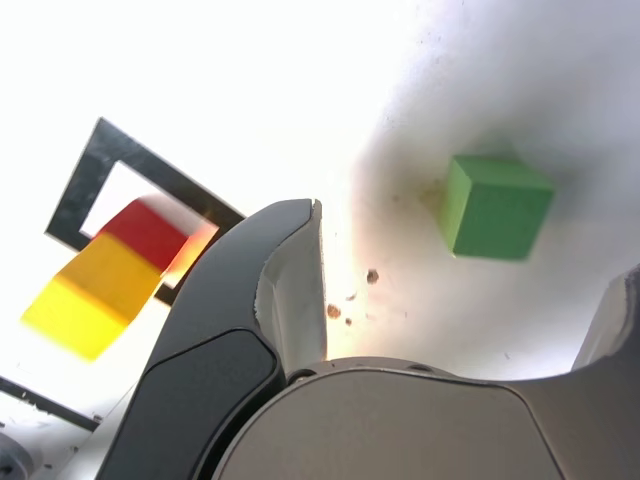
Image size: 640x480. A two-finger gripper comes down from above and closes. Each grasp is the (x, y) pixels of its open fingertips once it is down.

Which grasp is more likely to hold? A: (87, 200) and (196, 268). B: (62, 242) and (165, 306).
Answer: B

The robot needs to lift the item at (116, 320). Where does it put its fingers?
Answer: [[52, 249], [157, 319]]

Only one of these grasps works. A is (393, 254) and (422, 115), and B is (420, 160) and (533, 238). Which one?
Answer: B

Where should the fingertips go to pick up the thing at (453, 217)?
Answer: [[431, 254], [546, 134]]

